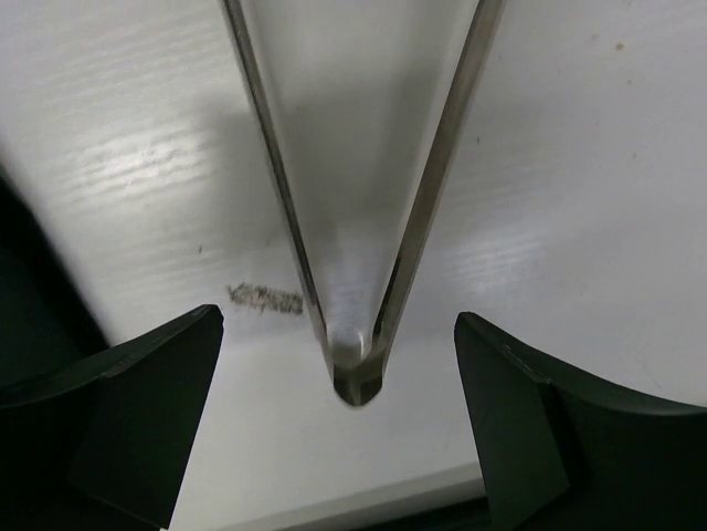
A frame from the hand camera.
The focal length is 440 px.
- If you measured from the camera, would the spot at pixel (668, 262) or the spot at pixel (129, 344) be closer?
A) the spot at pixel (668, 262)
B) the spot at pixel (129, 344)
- B
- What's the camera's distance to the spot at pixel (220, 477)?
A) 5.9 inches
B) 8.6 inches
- B
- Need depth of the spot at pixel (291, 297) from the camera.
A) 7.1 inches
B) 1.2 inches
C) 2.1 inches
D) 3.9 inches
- A
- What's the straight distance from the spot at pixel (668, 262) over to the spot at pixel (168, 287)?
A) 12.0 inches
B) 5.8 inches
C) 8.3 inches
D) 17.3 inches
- C
